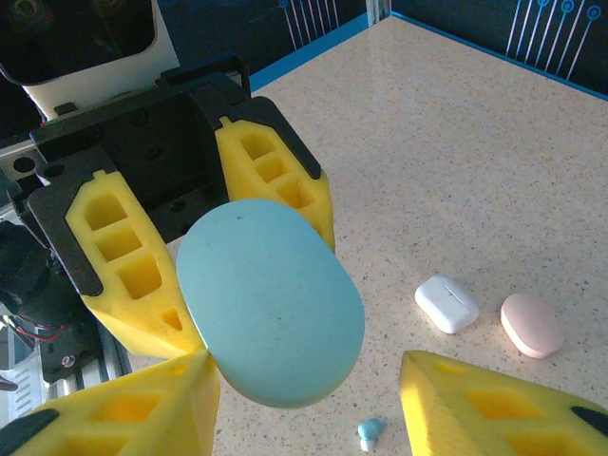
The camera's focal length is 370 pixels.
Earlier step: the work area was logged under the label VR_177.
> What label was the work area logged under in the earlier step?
The work area was logged under the label VR_177.
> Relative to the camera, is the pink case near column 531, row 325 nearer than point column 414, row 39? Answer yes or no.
Yes
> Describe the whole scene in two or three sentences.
A robot gripper with yellow fingers holds a smooth, rounded light-blue object above a pale speckled surface. A small white case, a pink rounded object and a tiny light-blue item lie on the surface. Dark panels with blue edging and printed line patterns stand at the back.
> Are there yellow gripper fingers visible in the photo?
Yes, yellow gripper fingers are visible.
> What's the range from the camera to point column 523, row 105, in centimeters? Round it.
The depth is 53cm.
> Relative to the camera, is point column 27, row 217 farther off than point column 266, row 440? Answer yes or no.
No
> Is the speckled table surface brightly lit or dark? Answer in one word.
Bright
